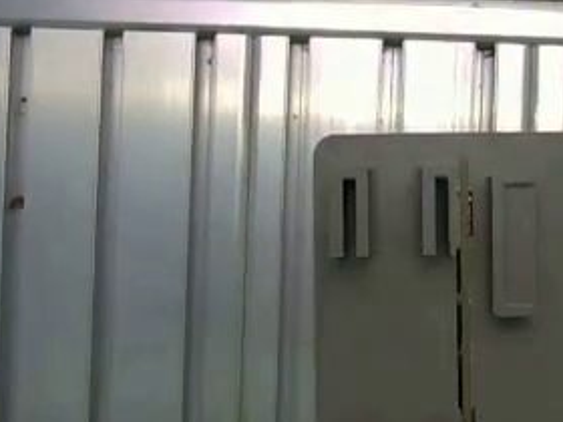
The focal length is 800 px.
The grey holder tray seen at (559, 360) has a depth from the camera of 12.6 in.
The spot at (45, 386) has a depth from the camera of 14.3 in.
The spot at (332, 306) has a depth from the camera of 13.2 in.
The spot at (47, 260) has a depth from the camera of 14.3 in.
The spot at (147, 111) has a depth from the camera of 13.9 in.
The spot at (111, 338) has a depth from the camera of 14.1 in.
